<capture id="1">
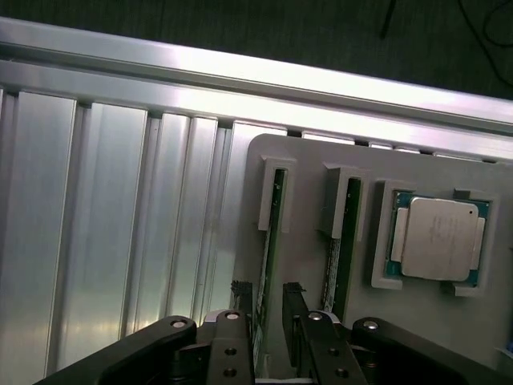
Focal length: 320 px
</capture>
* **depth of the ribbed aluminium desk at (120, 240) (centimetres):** 18.2
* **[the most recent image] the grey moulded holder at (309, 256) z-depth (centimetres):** 17.5
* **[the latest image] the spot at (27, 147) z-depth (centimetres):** 17.6
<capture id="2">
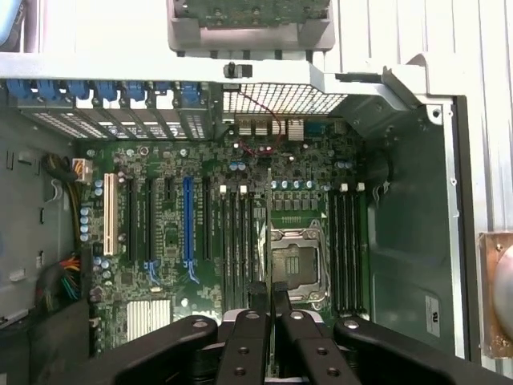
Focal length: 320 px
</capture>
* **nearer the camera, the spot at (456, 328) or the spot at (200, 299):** spot at (456, 328)
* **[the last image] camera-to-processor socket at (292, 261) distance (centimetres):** 35.9
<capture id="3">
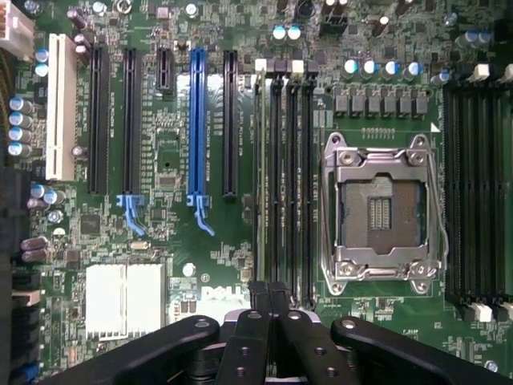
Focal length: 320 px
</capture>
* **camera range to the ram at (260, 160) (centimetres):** 20.1
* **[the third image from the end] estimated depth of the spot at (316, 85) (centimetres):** 18.0
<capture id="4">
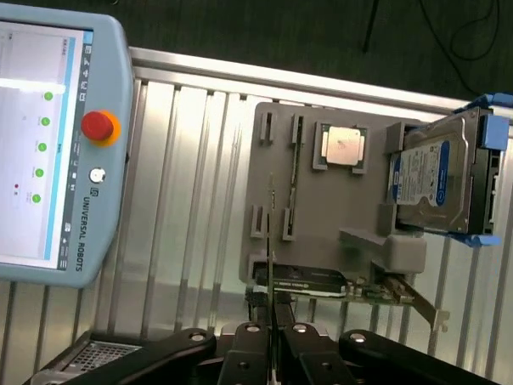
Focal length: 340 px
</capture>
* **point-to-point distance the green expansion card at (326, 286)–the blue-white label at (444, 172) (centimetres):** 15.0
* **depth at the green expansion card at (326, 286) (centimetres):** 32.5
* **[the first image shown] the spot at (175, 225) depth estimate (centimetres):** 18.3
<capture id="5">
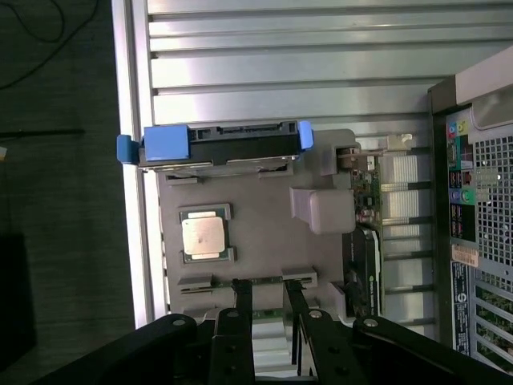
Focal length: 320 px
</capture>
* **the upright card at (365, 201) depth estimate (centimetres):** 28.3
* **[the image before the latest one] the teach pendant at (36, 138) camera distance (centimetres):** 36.2
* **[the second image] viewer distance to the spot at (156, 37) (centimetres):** 37.7
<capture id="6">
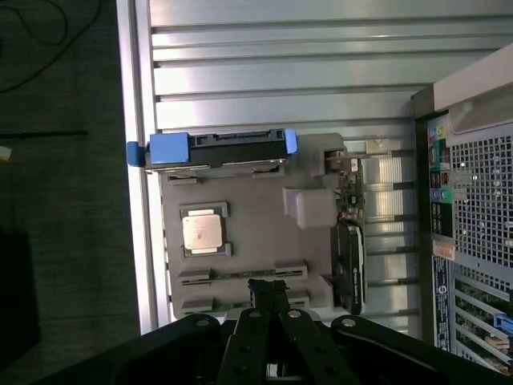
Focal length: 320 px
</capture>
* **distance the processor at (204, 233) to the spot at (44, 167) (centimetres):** 112.4
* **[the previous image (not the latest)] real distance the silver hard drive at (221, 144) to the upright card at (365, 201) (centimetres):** 15.4
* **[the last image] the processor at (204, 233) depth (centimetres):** 35.5
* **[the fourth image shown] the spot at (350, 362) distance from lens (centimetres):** 9.8
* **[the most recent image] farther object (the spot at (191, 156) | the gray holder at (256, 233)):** gray holder at (256, 233)
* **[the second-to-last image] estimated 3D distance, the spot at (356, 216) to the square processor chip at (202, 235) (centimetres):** 15.5
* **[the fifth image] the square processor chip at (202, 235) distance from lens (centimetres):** 32.8
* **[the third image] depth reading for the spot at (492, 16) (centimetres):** 21.1
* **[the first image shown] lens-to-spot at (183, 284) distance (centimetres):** 18.5
